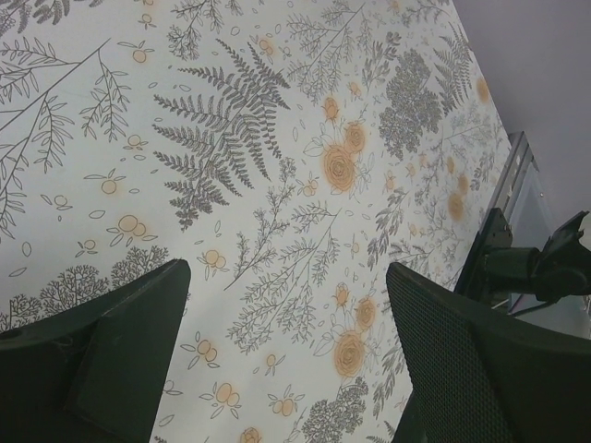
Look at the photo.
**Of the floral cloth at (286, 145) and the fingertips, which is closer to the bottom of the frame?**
the fingertips

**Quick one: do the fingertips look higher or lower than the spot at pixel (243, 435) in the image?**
higher

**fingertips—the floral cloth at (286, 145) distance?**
6.9 inches

